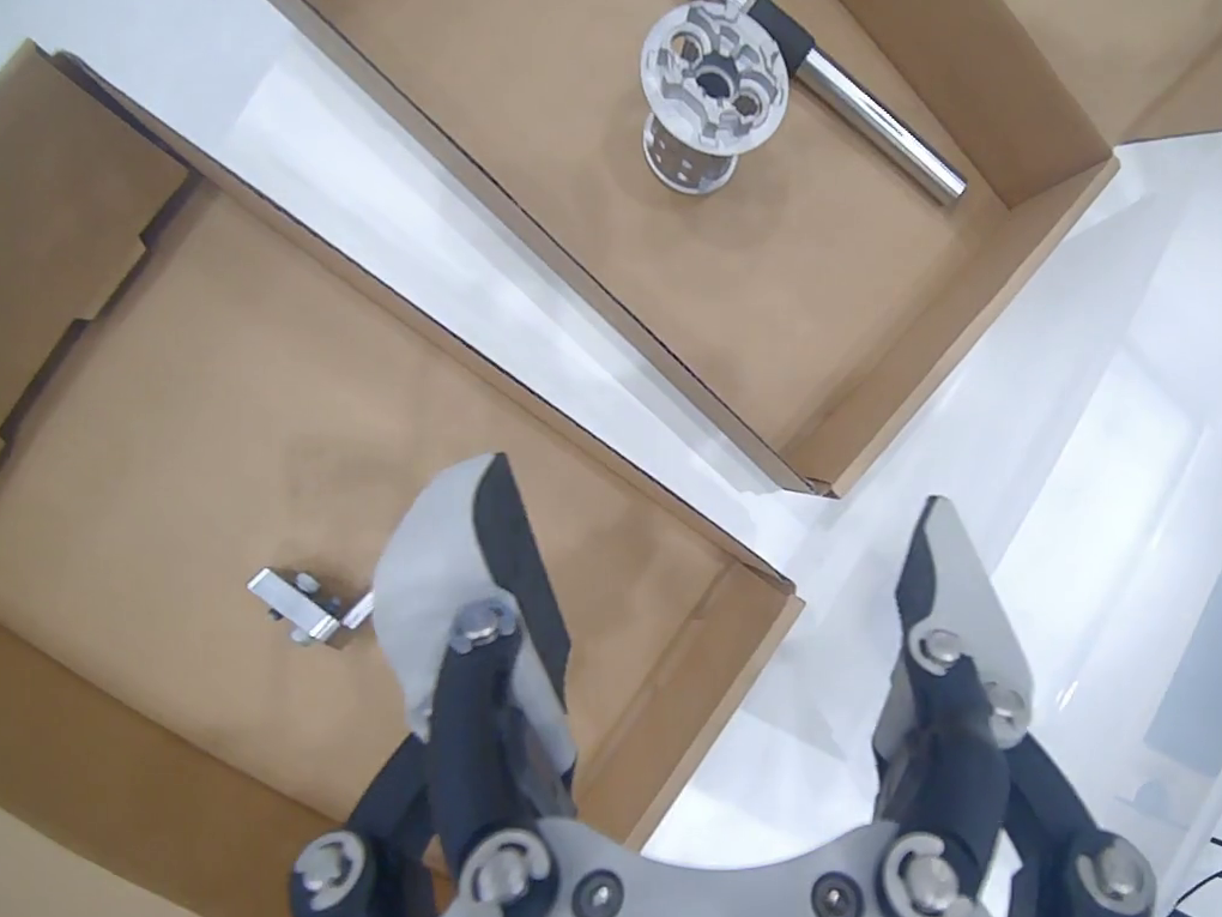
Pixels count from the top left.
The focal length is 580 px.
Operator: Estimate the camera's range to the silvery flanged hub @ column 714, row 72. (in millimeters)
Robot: 207
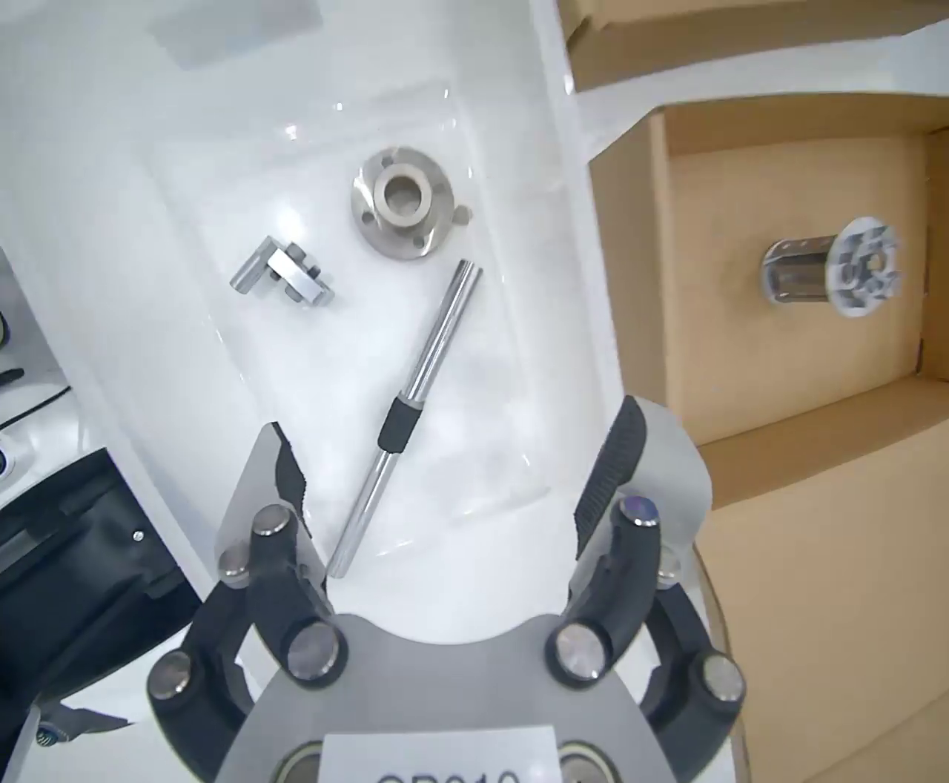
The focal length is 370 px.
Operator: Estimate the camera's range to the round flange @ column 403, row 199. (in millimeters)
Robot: 197
